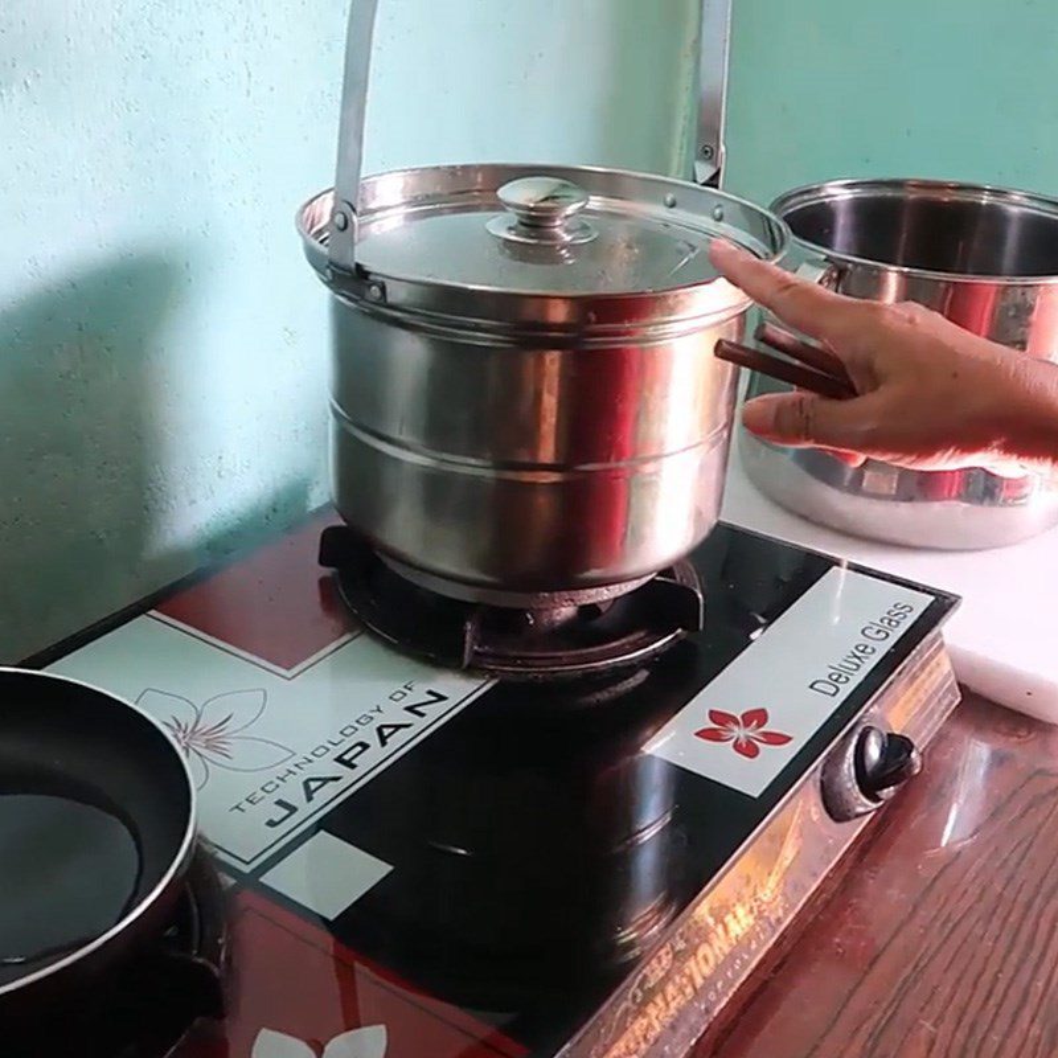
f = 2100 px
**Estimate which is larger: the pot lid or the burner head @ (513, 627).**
the pot lid

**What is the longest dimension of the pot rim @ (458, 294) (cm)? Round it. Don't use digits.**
twenty-four centimetres

